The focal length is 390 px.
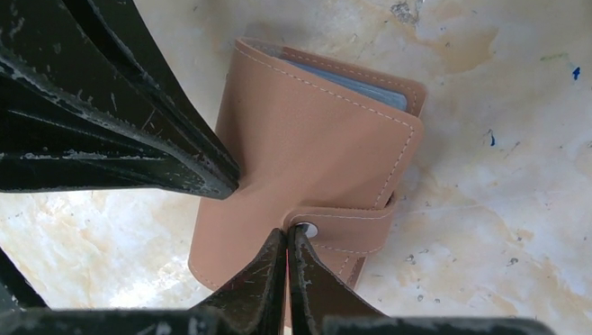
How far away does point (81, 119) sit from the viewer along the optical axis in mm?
103

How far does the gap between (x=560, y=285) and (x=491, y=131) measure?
7.4cm

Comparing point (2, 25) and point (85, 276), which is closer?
point (2, 25)

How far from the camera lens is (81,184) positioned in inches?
5.07

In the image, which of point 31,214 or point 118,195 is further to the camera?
point 31,214

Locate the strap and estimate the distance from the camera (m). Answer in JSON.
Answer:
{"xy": [341, 224], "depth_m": 0.143}

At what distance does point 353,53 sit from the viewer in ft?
0.49

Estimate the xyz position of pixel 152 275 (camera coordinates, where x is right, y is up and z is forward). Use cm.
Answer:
(-7.9, -6.0, 21.3)

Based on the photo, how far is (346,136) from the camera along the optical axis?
13.6 centimetres

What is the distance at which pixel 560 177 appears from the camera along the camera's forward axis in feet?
0.48

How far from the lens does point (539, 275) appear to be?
159 mm

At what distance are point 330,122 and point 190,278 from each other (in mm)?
125

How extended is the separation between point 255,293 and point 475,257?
117 mm

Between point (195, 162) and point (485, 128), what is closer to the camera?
point (195, 162)

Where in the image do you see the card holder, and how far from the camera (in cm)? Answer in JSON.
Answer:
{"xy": [296, 134], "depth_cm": 14.0}

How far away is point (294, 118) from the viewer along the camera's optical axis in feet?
0.46

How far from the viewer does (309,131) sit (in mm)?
139

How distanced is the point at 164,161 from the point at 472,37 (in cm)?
11.4

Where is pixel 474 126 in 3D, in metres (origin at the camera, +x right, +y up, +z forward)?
(0.068, 0.016, 0.148)
